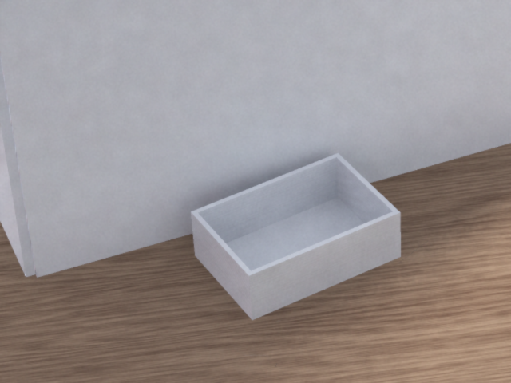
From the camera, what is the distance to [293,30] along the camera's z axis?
4.272 feet

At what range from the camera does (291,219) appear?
4.498 feet

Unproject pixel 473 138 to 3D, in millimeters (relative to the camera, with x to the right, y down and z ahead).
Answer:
(153, -37, 1414)

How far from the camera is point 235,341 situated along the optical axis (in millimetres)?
1283

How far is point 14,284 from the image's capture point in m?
1.339

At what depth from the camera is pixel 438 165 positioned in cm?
141.4

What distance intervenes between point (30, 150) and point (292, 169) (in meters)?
0.190

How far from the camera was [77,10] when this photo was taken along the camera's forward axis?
4.046ft

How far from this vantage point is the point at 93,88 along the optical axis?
1271mm

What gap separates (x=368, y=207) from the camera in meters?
1.348

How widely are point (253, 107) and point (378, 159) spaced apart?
114 millimetres

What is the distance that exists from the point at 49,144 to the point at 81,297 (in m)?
0.109

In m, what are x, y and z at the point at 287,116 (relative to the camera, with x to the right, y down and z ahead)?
(0.022, -0.050, 1.341)

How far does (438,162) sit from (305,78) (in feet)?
0.460

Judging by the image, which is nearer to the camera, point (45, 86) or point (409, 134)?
point (45, 86)

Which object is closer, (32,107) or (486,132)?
(32,107)
